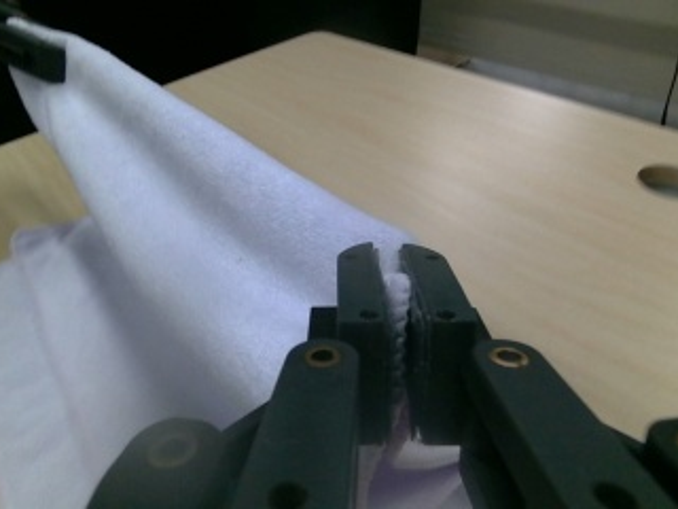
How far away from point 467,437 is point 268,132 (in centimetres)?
44.9

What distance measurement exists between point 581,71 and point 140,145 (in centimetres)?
155.3

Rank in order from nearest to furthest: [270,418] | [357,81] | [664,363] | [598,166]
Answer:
[270,418], [664,363], [598,166], [357,81]

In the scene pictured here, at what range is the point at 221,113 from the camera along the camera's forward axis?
53.1 cm

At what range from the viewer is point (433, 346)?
3.01 inches

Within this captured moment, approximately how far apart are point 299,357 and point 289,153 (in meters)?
0.398

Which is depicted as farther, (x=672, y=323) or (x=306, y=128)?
(x=306, y=128)

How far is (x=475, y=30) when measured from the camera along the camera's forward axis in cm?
159.2

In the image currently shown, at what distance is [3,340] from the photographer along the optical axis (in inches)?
12.13

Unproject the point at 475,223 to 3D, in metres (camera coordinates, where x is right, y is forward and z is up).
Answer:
(0.103, 0.345, 0.023)

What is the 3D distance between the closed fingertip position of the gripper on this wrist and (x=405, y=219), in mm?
251

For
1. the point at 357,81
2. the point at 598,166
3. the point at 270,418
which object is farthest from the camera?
the point at 357,81

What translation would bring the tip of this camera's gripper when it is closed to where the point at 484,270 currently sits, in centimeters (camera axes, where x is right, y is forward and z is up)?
(8.7, 19.7, -0.4)

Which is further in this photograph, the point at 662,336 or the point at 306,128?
the point at 306,128

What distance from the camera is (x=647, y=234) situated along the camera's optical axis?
0.321 m

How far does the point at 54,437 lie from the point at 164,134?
17.6cm

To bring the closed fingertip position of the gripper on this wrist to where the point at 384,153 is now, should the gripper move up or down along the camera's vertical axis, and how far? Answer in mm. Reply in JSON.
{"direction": "up", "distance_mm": 101}

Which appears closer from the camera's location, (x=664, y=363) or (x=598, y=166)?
(x=664, y=363)

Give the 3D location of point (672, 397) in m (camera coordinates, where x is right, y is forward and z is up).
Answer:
(0.172, 0.232, -0.074)

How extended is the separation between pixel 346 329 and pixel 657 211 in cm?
35.6

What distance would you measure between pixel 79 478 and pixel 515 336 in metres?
0.246

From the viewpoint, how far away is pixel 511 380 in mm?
62

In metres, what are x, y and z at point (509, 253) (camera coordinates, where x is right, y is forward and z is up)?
(0.119, 0.319, 0.001)

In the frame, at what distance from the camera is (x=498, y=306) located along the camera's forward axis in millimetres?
286

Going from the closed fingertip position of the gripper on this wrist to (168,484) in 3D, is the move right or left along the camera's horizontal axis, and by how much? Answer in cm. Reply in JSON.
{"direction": "left", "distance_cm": 2.8}

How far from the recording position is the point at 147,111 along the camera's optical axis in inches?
8.98

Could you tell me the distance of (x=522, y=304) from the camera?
28.5cm
